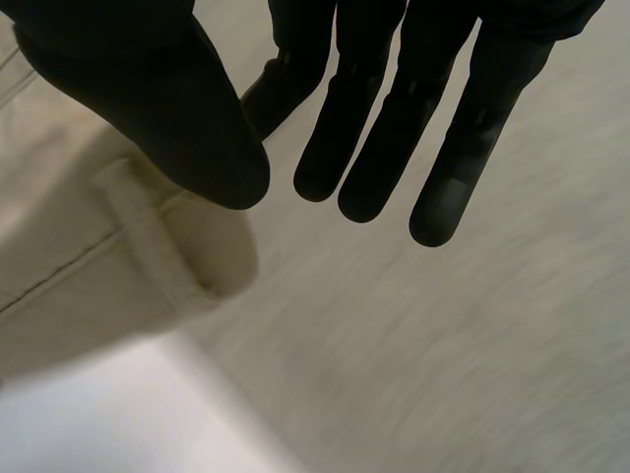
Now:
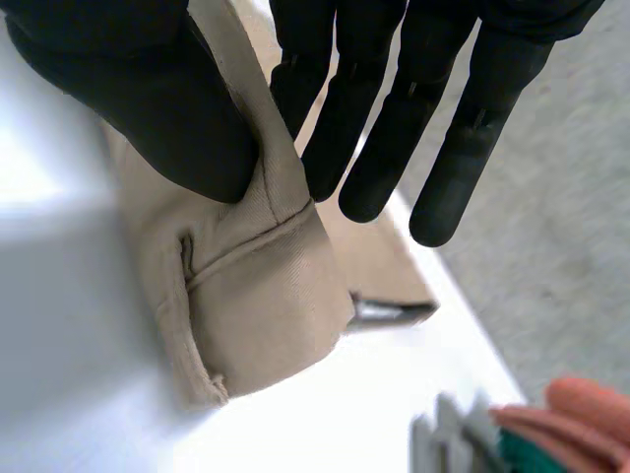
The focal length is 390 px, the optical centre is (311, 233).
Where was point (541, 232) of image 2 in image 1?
[291, 359]
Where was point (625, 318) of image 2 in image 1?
[365, 415]
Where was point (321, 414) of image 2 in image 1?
out of view
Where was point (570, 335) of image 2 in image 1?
[334, 439]
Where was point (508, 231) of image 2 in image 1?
[267, 363]
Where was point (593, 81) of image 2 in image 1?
[295, 238]
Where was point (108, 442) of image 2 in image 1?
out of view
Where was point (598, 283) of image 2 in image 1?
[341, 392]
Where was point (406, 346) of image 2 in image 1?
out of view
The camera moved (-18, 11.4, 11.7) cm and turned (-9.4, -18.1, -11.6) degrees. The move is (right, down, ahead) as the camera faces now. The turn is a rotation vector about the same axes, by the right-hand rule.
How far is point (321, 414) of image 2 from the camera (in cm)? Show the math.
In image 1: out of view, so can't triangulate
Depth by eye: about 21.8 cm
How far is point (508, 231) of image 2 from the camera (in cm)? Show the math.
In image 1: (267, 363)
Lens distortion: small
Corrected for the turn = (267, 363) rotated by (9.4, 18.1, 11.6) degrees = (372, 297)
Disparity in x = 372 - 508 = -136 px
Pixels from centre = 372 - 311 = 61 px
Depth = (focal length * move right - pixels from centre * move ahead) / disparity = (390 * (-18) - 61 * 11.7) / (-136) = (-7020 - 713.7) / (-136) = -7733.7 / (-136) = 56.9 cm
